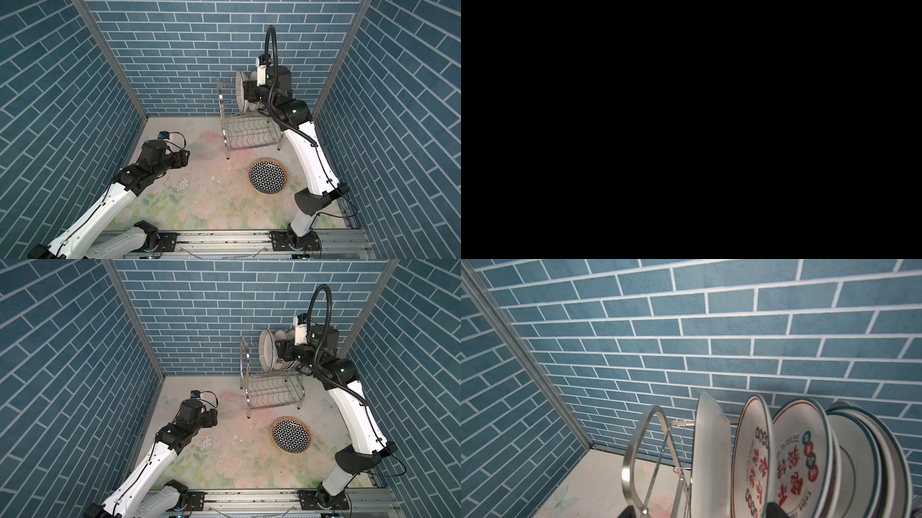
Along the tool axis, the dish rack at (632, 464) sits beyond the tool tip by 0.130 m.
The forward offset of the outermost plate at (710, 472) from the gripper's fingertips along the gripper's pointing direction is 0.086 m.
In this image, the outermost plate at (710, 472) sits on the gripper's right.
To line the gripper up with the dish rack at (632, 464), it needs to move 0.092 m left.
